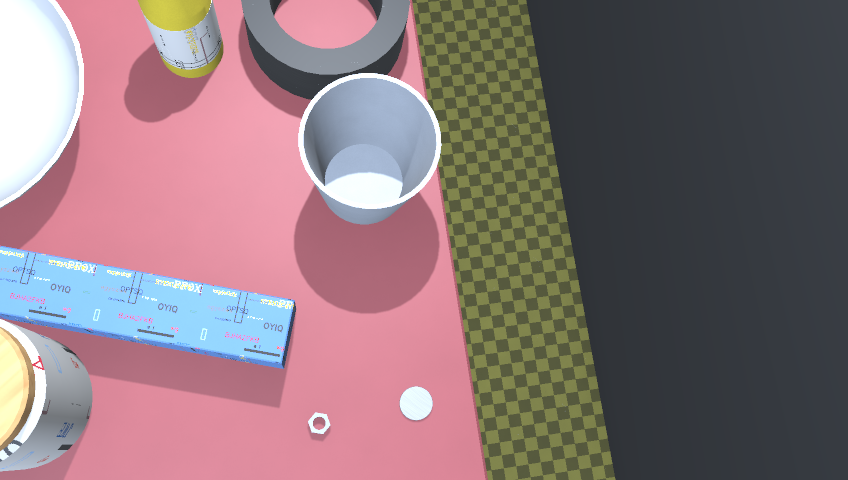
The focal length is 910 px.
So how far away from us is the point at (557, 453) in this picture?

Roughly 132.7 centimetres from the viewpoint.

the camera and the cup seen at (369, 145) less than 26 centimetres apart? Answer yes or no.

No

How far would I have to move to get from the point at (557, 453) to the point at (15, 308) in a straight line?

About 93.5 centimetres apart.

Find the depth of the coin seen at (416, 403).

Roughly 60.2 centimetres from the viewpoint.

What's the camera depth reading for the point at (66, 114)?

59.3 centimetres from the camera.

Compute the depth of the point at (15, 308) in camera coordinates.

It's 54.9 centimetres away.

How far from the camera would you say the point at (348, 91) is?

Maybe 56.3 centimetres.

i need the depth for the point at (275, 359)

Roughly 56.0 centimetres.

